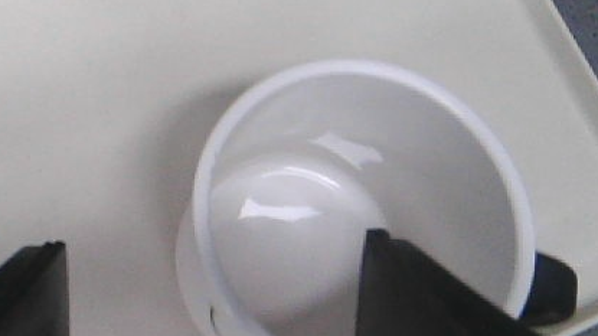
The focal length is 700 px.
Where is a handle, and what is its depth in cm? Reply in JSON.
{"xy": [548, 289], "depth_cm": 26.8}
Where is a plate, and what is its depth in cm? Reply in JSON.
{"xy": [12, 98], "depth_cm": 27.3}
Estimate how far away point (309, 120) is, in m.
0.231
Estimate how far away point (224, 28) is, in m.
0.297
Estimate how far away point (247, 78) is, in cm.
29.2
